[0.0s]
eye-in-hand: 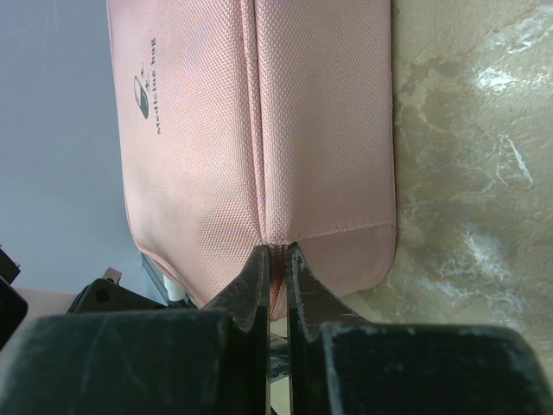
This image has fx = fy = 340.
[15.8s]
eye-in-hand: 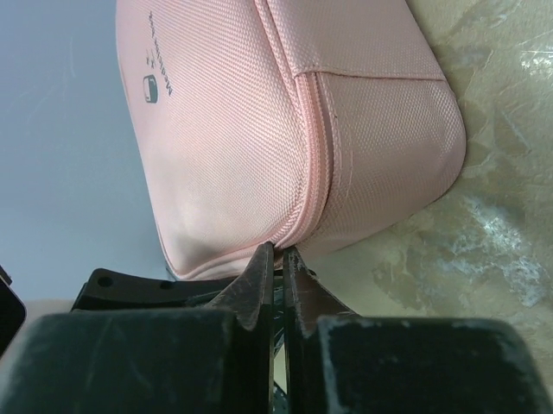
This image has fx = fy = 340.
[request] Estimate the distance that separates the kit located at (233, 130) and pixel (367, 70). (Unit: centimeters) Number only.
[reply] 6.1
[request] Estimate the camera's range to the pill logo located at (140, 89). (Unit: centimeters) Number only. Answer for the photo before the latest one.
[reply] 22.2
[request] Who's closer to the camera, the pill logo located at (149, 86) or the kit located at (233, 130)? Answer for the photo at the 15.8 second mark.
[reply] kit
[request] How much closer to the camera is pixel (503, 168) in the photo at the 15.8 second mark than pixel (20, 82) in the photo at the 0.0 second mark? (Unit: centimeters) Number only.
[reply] 37.1
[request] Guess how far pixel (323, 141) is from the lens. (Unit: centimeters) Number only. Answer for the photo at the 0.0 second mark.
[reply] 15.4
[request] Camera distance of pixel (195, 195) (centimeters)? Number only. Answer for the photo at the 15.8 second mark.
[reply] 19.9
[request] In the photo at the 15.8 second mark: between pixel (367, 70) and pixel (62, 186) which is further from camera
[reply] pixel (62, 186)
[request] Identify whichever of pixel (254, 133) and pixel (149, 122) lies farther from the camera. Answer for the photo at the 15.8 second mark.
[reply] pixel (149, 122)
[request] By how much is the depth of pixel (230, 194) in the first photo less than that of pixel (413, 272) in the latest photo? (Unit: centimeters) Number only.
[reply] 4.3
